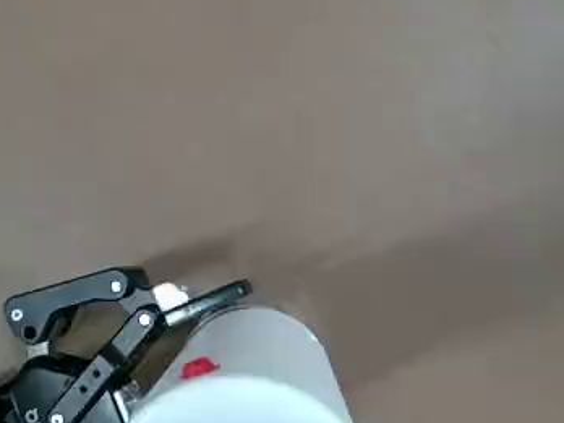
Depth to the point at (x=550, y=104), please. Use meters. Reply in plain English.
From the viewpoint of this photo, the point at (x=550, y=104) is 0.340 meters away.
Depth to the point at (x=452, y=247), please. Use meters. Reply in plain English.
From the viewpoint of this photo, the point at (x=452, y=247) is 0.341 meters away.
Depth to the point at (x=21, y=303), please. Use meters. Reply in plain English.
From the viewpoint of this photo, the point at (x=21, y=303) is 0.275 meters away.
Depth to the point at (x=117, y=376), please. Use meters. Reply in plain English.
From the viewpoint of this photo, the point at (x=117, y=376) is 0.267 meters away.
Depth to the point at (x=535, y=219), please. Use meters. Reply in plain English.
From the viewpoint of this photo, the point at (x=535, y=219) is 0.340 meters away.
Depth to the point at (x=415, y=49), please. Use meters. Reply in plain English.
From the viewpoint of this photo, the point at (x=415, y=49) is 0.343 meters away.
